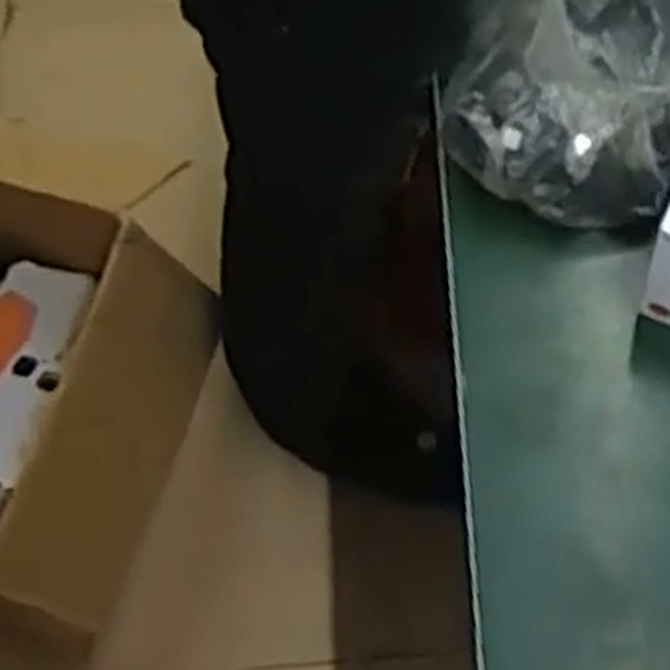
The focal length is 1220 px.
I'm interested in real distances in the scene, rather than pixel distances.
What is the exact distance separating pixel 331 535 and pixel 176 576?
7.28 inches

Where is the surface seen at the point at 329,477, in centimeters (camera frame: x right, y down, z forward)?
(-0.5, 16.8, 145.5)

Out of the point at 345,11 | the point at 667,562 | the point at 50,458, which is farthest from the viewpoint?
the point at 50,458

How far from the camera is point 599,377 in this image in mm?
756

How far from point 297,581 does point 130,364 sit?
334 mm

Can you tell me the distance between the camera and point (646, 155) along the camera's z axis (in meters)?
0.764

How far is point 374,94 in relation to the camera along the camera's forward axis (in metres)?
1.021

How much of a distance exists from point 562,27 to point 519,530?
32.4 cm

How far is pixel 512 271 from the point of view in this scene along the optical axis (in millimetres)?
770

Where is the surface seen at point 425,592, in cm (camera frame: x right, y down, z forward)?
(10.7, 30.2, 143.4)

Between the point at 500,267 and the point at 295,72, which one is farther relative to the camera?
the point at 295,72

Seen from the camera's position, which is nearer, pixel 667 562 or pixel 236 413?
pixel 667 562

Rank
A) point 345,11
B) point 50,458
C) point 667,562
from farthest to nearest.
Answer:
point 50,458, point 345,11, point 667,562

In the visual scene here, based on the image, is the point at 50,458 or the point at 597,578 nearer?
the point at 597,578

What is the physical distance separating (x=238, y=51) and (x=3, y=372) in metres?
0.550

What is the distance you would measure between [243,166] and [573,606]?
1.810 ft

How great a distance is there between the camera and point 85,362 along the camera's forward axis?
1.354 meters

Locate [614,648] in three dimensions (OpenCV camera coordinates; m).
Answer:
(0.167, 0.188, 0.717)

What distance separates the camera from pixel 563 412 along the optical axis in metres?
0.758

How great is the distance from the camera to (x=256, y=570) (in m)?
1.467

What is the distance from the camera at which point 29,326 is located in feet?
4.586

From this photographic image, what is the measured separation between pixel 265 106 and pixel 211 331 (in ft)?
1.144

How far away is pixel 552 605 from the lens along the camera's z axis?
2.410 feet
